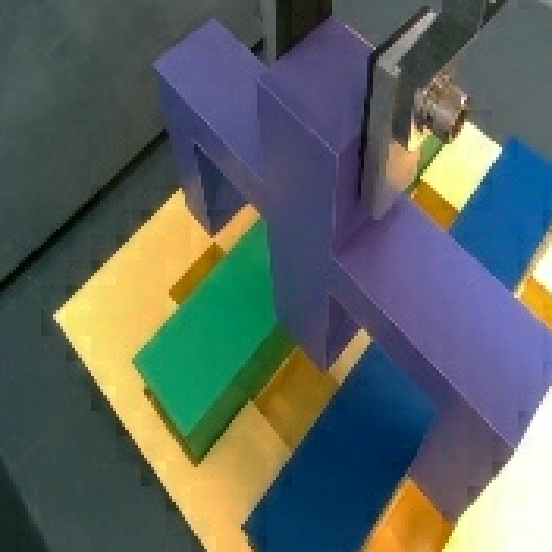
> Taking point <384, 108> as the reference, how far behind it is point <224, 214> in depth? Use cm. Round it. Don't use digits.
twelve centimetres
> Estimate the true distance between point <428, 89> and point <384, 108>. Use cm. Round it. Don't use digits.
one centimetre
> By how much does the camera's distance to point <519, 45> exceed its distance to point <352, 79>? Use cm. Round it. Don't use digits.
twenty-six centimetres
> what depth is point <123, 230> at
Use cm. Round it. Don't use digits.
thirty-four centimetres
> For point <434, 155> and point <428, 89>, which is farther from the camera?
point <434, 155>
